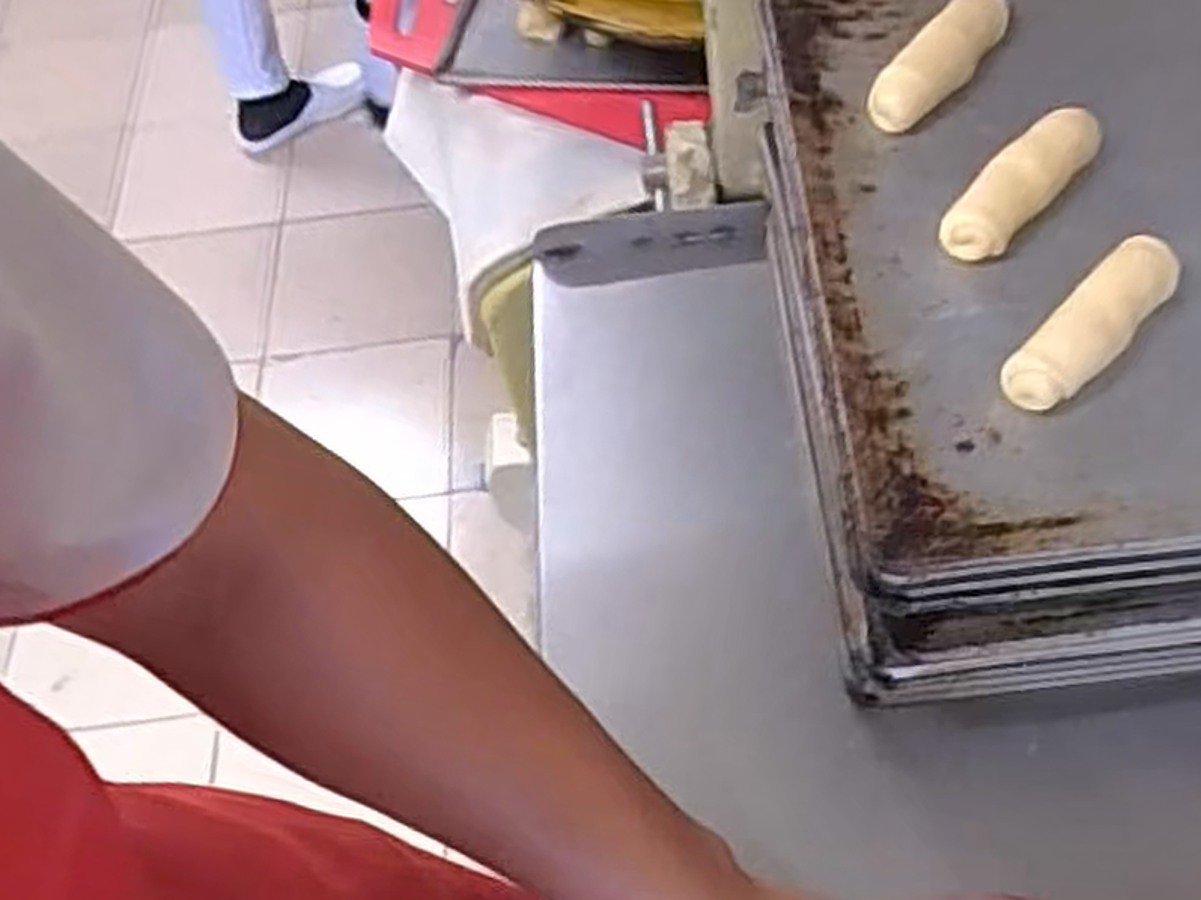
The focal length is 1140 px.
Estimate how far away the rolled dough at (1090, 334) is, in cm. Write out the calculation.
Opposite edges: (1171, 246), (1017, 408)
Actual size ~ 8.6 cm
Size in pixels = sqrt((1171 - 1017)**2 + (408 - 246)**2) = 224 px
Depth = focal length * actual size / size in pixels = 1140 * 8.6 / 224 = 43.8 cm
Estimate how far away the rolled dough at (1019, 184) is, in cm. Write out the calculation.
Opposite edges: (1089, 110), (948, 256)
Actual size ~ 8.6 cm
Size in pixels = sqrt((1089 - 948)**2 + (256 - 110)**2) = 203 px
Depth = focal length * actual size / size in pixels = 1140 * 8.6 / 203 = 48.3 cm
